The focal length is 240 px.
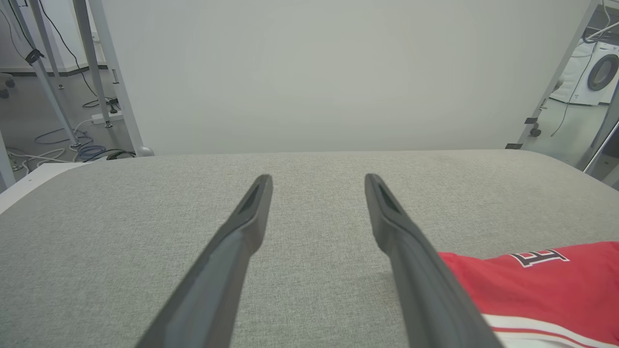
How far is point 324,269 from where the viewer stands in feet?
0.78

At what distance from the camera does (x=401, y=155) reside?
0.48 metres

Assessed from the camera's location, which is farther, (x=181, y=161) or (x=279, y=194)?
(x=181, y=161)

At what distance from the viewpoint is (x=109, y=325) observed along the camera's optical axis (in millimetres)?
182

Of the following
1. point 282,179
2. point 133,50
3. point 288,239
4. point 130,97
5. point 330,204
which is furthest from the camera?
point 130,97

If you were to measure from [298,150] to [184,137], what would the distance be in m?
0.33

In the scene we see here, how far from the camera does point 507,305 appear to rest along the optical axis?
20.5cm

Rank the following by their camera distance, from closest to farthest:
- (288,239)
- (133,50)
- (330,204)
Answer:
1. (288,239)
2. (330,204)
3. (133,50)

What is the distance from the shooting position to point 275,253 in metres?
0.25

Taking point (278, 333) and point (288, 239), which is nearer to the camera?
point (278, 333)

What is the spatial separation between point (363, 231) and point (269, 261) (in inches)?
4.51

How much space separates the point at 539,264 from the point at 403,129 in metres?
0.52

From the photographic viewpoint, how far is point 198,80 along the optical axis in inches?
23.42

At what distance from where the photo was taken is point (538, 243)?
28.5 cm

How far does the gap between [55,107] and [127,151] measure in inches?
14.28

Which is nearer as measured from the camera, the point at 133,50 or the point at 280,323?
the point at 280,323

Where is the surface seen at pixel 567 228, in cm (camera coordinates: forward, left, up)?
(31.4, -36.1, -9.0)

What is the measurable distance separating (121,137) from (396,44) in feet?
4.68

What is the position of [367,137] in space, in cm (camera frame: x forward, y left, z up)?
(72.3, -17.6, 8.5)

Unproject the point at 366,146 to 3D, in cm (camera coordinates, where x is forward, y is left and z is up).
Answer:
(74.0, -17.6, 5.8)

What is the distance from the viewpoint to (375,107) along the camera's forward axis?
673 mm

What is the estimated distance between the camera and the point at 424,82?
64.5 centimetres

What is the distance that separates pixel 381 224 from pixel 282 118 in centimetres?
61.5
